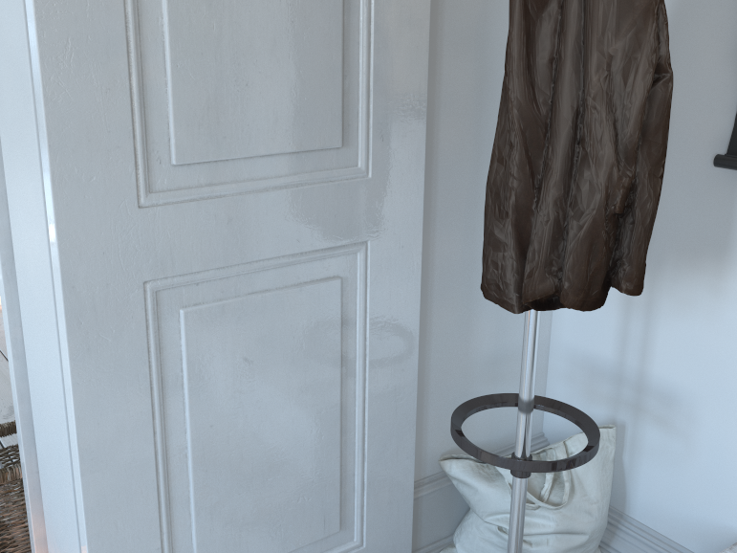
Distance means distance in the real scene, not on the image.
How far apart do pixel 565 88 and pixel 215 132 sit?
51 cm

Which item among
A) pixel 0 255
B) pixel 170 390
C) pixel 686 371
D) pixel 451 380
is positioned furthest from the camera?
pixel 451 380

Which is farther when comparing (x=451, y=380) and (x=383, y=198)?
(x=451, y=380)

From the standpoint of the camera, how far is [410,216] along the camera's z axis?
154 centimetres

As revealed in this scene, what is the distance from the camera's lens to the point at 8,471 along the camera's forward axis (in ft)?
5.55

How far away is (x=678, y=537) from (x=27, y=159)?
1.48 meters

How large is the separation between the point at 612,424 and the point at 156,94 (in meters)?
1.24

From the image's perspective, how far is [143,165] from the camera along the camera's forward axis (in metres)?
1.21

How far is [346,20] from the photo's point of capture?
136 centimetres

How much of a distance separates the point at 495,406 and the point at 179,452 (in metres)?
0.59

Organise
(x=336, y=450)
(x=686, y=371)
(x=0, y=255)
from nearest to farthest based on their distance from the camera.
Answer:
(x=0, y=255)
(x=336, y=450)
(x=686, y=371)

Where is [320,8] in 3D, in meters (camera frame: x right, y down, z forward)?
(-0.07, -0.42, 1.32)

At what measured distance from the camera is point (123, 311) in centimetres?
124

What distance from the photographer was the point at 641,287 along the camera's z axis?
1.28m

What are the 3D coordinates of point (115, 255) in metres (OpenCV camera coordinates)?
(-0.37, -0.03, 1.21)

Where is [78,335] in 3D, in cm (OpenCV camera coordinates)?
(-42, 9, 121)

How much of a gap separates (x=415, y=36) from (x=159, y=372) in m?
0.70

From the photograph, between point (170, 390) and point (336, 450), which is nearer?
point (170, 390)

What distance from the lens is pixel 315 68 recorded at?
134 cm

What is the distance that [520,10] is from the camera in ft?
3.82

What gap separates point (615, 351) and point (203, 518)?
0.95 meters

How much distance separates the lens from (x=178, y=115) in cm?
122

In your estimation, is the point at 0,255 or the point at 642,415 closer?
the point at 0,255
